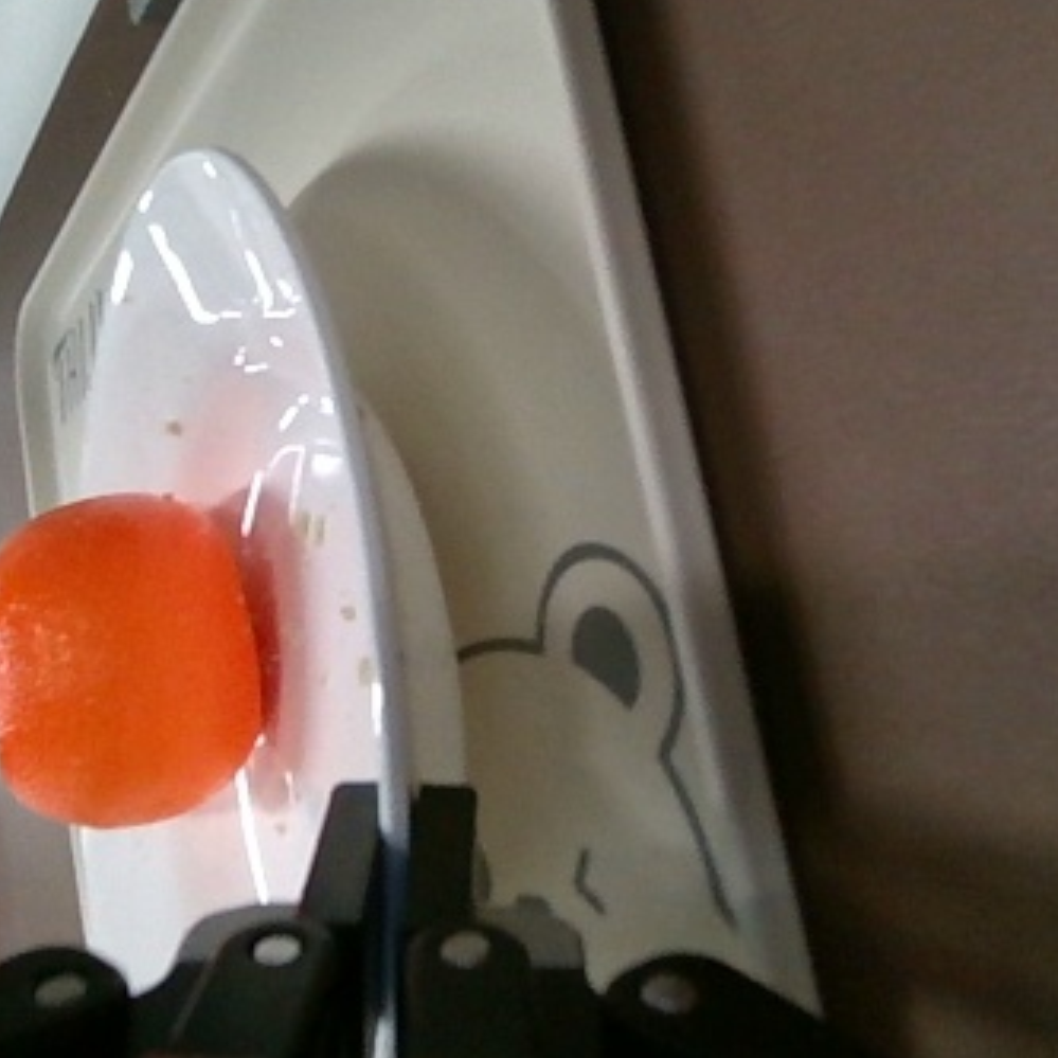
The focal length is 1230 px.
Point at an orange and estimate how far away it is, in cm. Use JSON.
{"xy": [119, 671], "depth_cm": 24.7}
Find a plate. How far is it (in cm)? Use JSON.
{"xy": [204, 386], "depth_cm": 26.1}
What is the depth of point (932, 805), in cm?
13.8
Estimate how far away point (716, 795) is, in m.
0.153
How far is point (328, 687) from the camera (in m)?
0.232
